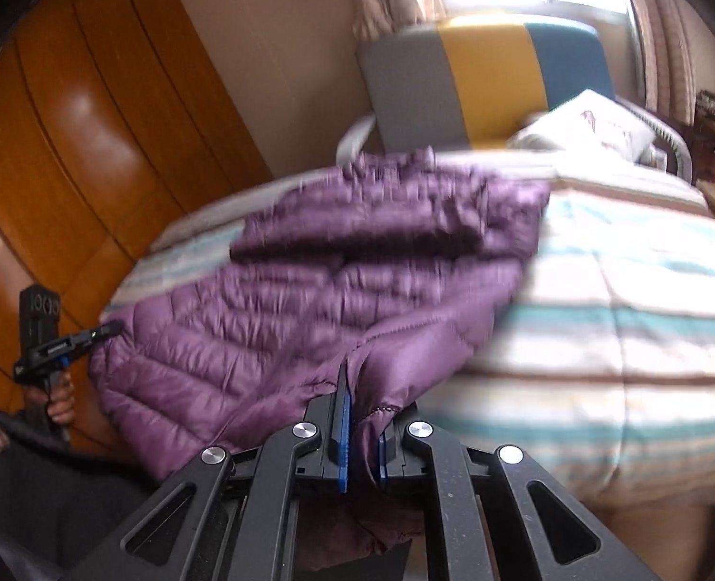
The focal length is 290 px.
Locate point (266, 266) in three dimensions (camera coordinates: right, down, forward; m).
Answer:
(-0.126, -0.034, 0.398)

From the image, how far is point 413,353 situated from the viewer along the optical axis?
0.116 metres

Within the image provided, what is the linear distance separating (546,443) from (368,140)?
1.268 metres

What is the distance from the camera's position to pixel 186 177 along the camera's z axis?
1243 millimetres

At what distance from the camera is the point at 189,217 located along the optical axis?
916 mm

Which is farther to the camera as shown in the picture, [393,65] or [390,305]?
[393,65]

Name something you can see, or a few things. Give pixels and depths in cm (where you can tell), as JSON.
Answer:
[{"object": "headboard", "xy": [484, 73], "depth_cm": 82.1}, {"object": "striped bedspread", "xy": [622, 316]}]

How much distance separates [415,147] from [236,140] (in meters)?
1.117

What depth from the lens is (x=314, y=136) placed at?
155.1 centimetres

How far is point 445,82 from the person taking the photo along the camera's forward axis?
89.5 centimetres

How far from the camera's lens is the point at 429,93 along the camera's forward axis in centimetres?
94.4

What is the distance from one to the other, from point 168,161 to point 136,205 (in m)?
0.282

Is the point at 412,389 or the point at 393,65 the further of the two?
the point at 393,65

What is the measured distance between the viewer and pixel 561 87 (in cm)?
72.7

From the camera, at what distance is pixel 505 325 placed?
25.1cm

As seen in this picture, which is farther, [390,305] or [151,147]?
[151,147]

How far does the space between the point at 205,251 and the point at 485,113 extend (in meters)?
1.077

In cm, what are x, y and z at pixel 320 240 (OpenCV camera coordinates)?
(-4.7, -6.4, 36.9)
